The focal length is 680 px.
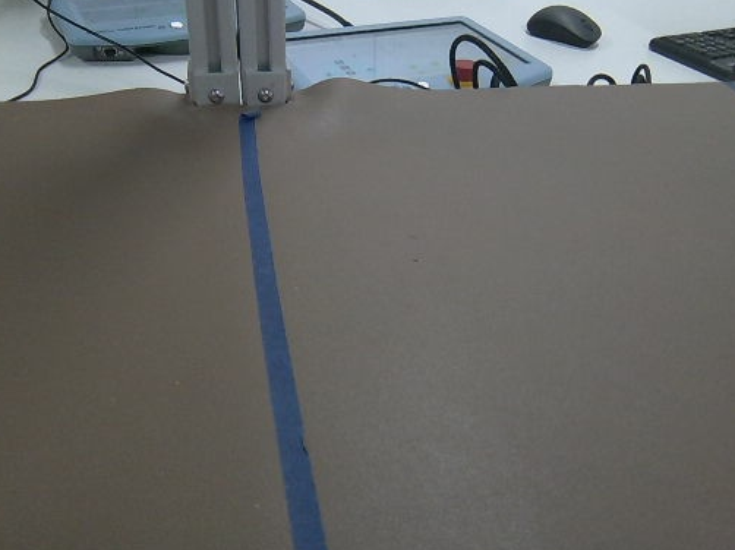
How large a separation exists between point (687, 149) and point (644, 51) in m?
0.462

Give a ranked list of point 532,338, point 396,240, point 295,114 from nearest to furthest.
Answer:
point 532,338
point 396,240
point 295,114

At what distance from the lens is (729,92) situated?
51.0 centimetres

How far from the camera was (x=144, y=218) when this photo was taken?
337 millimetres

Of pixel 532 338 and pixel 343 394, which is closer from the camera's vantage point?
pixel 343 394

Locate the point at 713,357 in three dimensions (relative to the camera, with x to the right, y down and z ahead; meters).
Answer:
(0.140, 0.033, 0.272)

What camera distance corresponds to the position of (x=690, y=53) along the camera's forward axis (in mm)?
791

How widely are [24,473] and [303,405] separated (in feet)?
0.303

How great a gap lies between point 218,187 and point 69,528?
0.200 meters

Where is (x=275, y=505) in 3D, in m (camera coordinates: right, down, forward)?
(-0.029, 0.072, 0.215)

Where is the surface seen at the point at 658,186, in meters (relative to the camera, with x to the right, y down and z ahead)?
(0.165, -0.050, 0.384)

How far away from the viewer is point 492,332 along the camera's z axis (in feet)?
0.919

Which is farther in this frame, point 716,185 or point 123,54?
point 123,54

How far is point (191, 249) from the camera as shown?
0.320 metres

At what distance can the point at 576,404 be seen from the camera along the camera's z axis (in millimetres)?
250

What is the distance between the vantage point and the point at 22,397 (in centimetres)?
24.4

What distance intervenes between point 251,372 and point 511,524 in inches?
4.26

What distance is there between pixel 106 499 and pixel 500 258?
0.196 metres

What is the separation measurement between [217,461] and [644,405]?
0.155 m

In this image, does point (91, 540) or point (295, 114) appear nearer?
point (91, 540)

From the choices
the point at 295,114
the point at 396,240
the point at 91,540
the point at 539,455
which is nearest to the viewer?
the point at 91,540

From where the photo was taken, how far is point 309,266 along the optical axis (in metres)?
0.311

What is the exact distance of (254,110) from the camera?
0.441 metres
